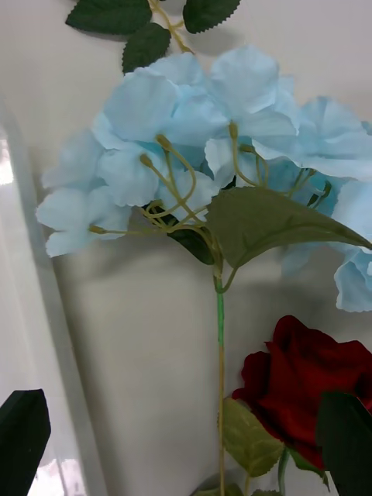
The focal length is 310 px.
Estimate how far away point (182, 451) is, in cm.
21.6
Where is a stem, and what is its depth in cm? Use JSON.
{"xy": [217, 280], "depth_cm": 22.3}
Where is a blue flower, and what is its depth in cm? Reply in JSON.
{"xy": [71, 215], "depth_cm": 17.0}
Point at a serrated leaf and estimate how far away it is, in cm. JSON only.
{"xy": [243, 436], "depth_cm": 19.7}
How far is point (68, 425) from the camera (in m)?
0.164
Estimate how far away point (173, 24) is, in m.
0.227
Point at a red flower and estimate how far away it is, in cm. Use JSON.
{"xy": [287, 390], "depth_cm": 18.5}
